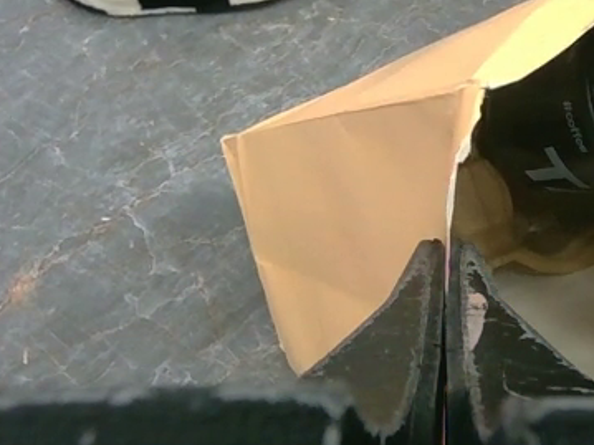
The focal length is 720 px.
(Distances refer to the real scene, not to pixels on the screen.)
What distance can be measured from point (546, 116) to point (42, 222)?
0.272 m

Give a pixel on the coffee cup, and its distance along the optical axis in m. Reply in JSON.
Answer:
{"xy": [588, 123], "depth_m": 0.255}

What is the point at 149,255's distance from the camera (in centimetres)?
40.4

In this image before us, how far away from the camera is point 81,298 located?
39.3 centimetres

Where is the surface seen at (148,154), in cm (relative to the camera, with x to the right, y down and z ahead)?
(-8.2, -4.0, 43.6)

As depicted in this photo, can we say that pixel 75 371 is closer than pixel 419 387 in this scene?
No

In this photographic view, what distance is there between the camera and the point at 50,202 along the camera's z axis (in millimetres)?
421

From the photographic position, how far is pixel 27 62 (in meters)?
0.469

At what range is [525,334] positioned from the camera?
0.300ft

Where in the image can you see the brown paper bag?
(358,184)

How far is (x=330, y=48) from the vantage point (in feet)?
1.564

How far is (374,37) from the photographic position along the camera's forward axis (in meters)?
0.482

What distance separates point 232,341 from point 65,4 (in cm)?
25.8

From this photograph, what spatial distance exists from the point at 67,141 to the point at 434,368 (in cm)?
38.5

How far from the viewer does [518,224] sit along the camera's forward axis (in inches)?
13.57

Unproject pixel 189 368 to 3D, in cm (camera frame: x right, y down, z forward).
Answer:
(-5.0, 7.0, 37.4)

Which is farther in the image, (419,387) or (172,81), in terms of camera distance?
(172,81)

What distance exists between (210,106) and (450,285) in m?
0.354

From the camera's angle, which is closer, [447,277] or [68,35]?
[447,277]
